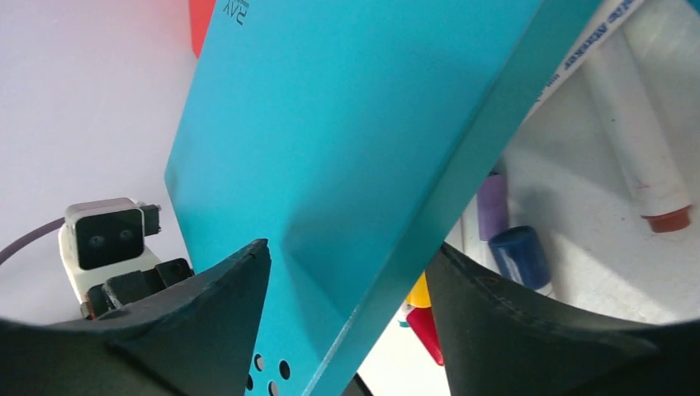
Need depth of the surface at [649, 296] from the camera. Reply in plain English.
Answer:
From where the picture was taken, the surface at [649, 296] is about 12.7 centimeters away.
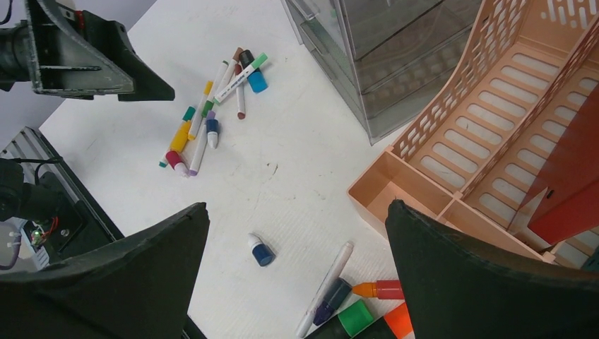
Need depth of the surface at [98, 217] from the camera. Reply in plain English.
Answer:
From where the picture was taken, the surface at [98, 217] is about 53.8 centimeters away.
